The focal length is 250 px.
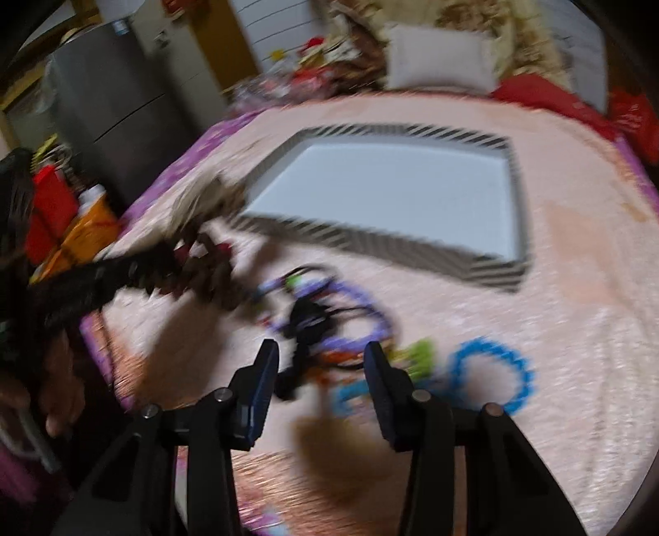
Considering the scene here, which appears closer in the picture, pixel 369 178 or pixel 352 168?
pixel 369 178

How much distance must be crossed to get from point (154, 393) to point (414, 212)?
0.31 meters

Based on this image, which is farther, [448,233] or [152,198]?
[152,198]

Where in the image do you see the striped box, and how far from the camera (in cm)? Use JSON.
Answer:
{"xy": [371, 243], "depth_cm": 19.2}

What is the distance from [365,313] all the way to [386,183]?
0.546 feet

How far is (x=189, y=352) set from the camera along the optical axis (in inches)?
8.28

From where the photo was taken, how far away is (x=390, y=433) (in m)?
0.07

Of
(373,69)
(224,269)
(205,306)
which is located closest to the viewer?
(224,269)

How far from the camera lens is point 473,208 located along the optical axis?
21.1 centimetres

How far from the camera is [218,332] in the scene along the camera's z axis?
216 millimetres

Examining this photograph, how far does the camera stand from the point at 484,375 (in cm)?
12.9

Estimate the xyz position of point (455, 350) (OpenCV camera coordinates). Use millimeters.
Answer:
(92, 46, 147)

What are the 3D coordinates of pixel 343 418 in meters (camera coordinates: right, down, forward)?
(0.016, 0.087, 0.143)

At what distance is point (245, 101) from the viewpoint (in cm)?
75.2

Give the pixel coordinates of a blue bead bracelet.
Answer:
(490, 375)

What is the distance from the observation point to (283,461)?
5.28 inches

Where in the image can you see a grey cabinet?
(111, 99)

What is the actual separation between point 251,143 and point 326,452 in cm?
61.0

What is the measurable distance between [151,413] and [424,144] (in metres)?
0.39

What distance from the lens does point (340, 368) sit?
0.528 feet
